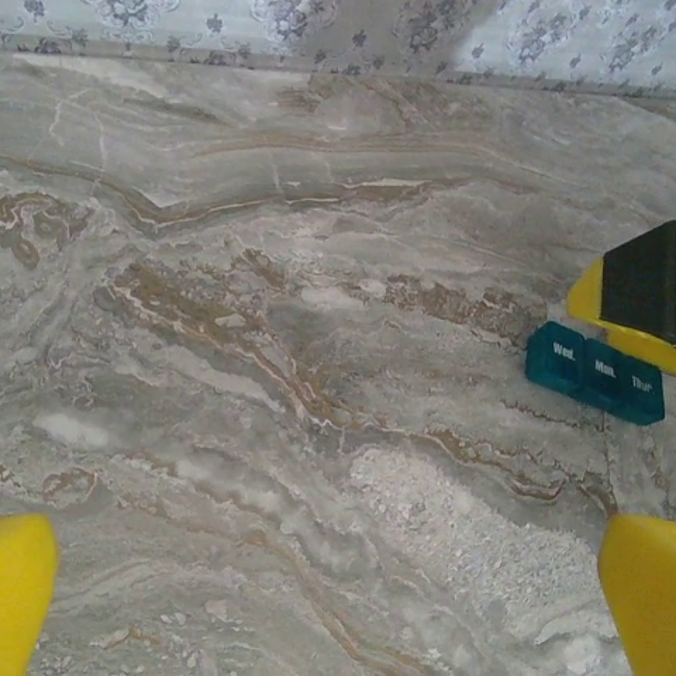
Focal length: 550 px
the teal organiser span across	40 millimeters
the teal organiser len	94 millimeters
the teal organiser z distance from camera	337 millimeters
